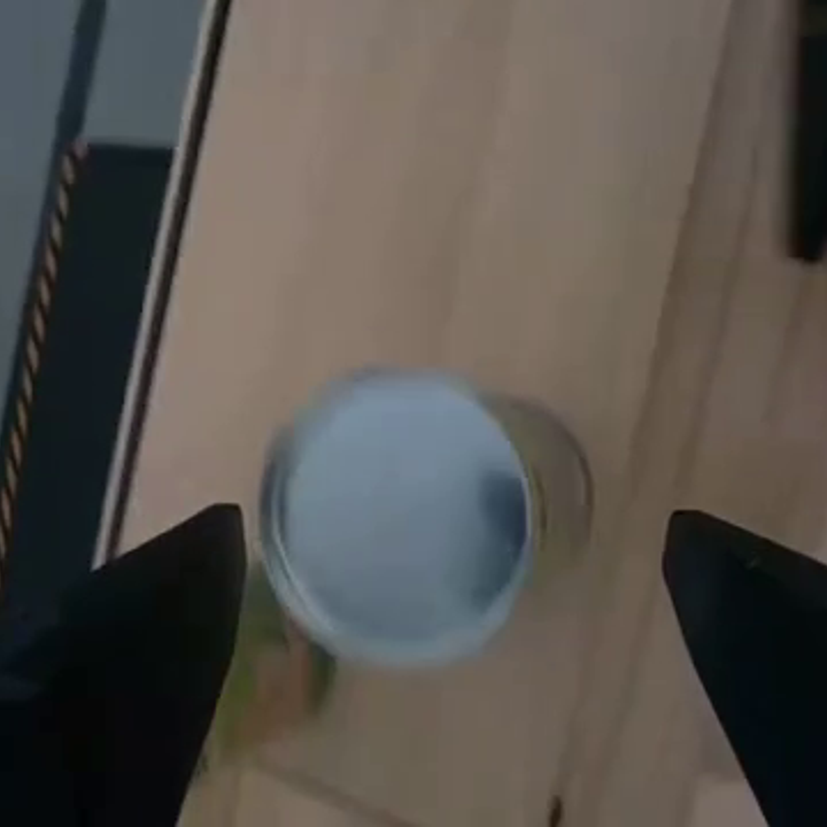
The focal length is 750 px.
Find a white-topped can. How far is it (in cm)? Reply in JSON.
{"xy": [400, 518], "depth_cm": 16.8}
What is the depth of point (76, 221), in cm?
145.9
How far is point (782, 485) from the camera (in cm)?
26.7
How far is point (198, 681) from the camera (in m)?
0.09
